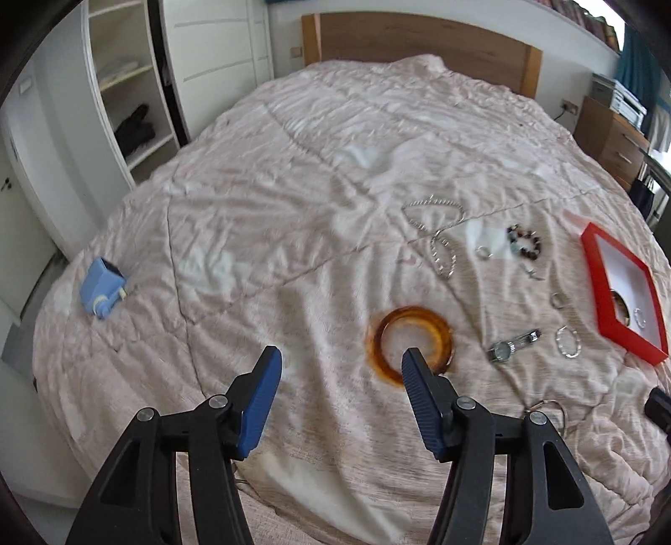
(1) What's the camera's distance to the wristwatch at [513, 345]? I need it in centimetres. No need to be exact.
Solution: ~21 cm
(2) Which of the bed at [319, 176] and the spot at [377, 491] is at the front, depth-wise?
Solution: The spot at [377, 491]
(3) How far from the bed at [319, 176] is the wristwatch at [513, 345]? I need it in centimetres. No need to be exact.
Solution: ~35 cm
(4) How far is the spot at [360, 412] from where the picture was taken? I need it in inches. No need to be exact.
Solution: ~7 in
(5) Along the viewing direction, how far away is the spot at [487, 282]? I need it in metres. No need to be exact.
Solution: ~0.25 m
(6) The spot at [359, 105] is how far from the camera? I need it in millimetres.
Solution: ~655 mm
